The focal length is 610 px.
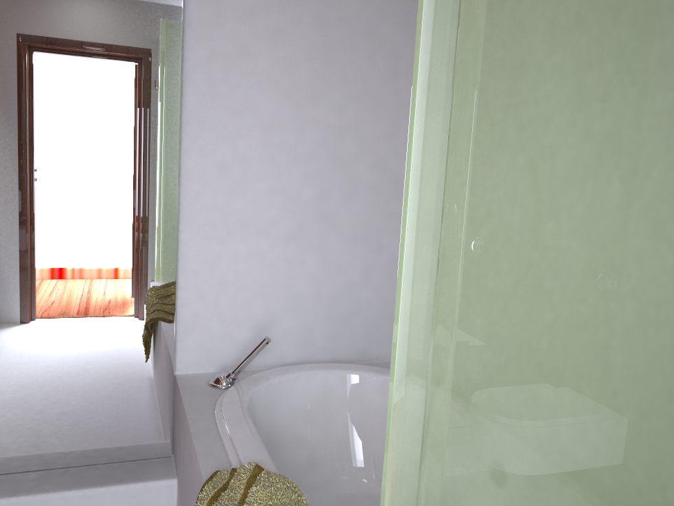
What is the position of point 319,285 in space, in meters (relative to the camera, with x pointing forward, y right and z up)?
(2.47, -0.07, -0.13)

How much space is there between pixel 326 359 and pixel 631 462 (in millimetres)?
2209

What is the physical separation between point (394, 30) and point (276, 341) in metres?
1.31

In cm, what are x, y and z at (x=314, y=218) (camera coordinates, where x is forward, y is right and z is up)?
(242, -9, 13)

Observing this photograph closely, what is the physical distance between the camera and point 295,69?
2.30 meters

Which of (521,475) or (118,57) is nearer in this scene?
(521,475)

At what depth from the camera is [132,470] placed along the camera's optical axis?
2.25 m

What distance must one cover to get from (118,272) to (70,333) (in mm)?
267

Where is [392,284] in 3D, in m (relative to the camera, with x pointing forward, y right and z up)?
(2.58, 0.23, -0.13)

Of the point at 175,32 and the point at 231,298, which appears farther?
the point at 231,298

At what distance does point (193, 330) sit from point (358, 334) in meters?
0.68

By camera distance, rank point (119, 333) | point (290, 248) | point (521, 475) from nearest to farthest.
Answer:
point (521, 475) < point (119, 333) < point (290, 248)

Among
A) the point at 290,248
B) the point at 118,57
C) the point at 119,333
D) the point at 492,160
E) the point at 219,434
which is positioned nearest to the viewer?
the point at 492,160

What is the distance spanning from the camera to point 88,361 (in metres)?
2.20

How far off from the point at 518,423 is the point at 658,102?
244mm

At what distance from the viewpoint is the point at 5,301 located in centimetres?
208

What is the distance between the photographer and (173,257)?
2.24 meters

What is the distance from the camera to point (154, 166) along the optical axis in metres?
2.17

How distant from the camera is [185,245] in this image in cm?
227

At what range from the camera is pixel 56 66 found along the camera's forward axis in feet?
6.61

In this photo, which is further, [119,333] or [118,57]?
[119,333]

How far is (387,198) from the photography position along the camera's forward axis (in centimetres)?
251

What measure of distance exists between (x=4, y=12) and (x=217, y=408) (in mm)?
1427
